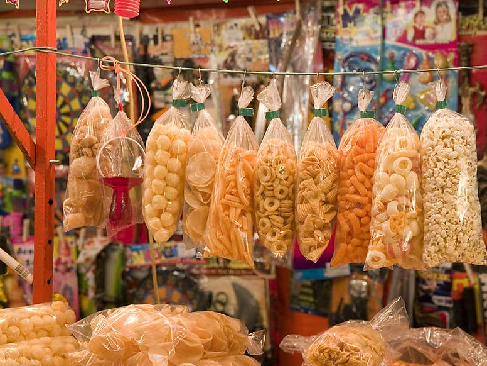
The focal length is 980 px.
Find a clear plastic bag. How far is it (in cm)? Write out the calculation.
Location: (158, 338)
Edges: (77, 338), (263, 334)
Apparent size = sqrt((263 - 77)^2 + (338 - 334)^2) = 186 px
Real size: about 30.0 cm
Depth = focal length * real size / apparent size = 980 * 30.0 / 186 = 158.1 cm
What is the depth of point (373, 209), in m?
1.613
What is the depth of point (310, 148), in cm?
165.1
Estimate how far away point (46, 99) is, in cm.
179.2
